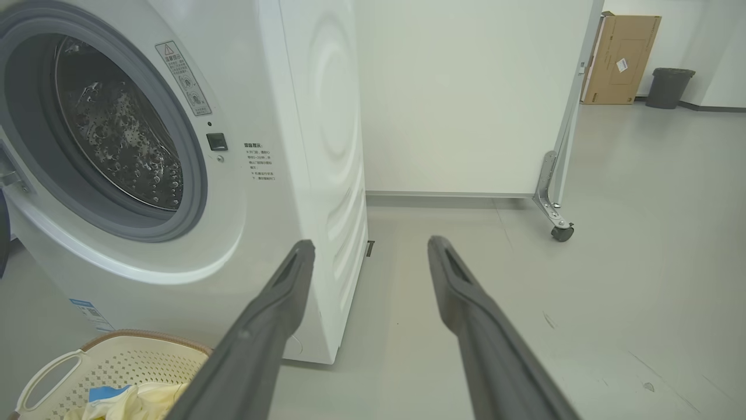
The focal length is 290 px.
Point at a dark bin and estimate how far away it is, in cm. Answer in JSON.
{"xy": [669, 77], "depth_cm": 219.9}
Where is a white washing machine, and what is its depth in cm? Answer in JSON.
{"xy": [179, 102], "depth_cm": 34.0}
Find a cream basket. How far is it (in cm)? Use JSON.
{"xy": [133, 356], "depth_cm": 53.2}
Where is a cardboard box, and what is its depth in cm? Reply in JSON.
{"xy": [625, 34], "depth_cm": 214.0}
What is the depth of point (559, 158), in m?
0.958
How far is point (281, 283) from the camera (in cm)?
8.9
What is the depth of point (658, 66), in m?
2.306
